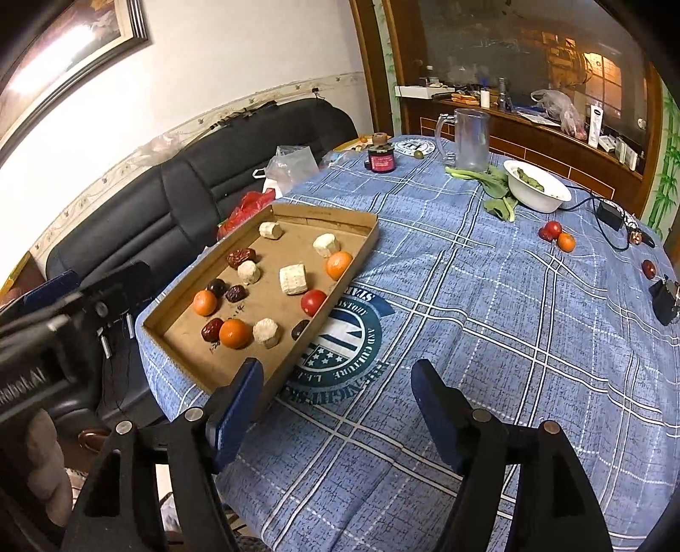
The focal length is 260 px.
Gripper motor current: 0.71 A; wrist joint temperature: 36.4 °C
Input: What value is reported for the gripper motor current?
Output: The reported gripper motor current is 0.71 A.
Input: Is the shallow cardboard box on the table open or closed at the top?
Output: The cardboard box is open at the top.
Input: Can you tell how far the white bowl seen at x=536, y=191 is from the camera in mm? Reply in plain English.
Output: The white bowl seen at x=536, y=191 sits 320 millimetres from the camera.
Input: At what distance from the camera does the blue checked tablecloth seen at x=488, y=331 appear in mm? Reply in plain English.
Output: The blue checked tablecloth seen at x=488, y=331 lies at roughly 245 millimetres from the camera.
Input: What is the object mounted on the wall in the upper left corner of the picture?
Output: It is a framed picture.
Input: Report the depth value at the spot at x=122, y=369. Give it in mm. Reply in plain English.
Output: In camera coordinates, the spot at x=122, y=369 has a depth of 761 millimetres.
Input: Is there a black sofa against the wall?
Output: Yes, there is.
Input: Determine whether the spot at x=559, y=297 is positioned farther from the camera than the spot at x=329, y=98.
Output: no
